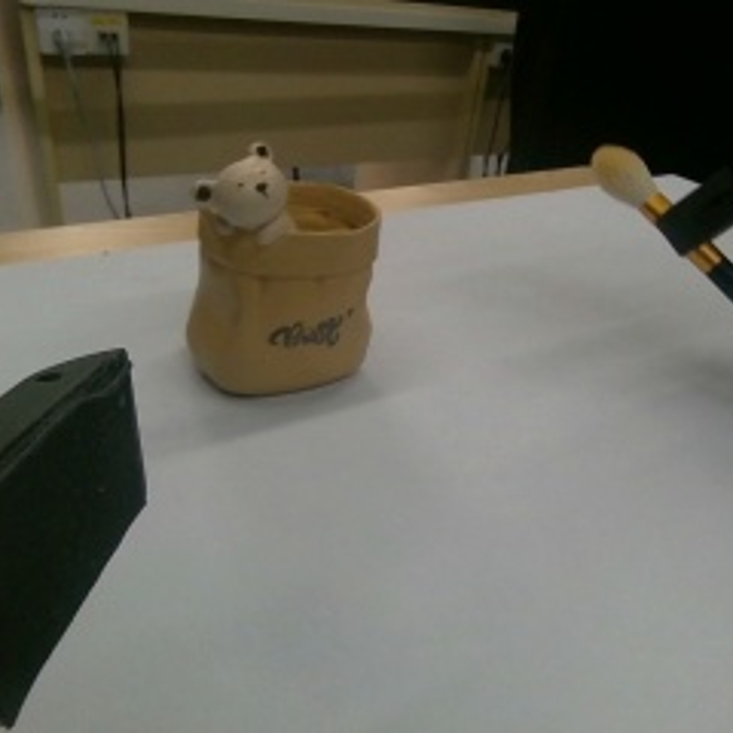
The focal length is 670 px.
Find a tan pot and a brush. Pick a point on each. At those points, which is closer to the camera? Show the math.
Tan pot: at (276, 328), depth ~ 27.6 cm
Brush: at (713, 267), depth ~ 31.6 cm
Depths: 27.6 < 31.6
Answer: tan pot
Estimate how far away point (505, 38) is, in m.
1.87
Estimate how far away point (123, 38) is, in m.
1.39
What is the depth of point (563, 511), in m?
0.26
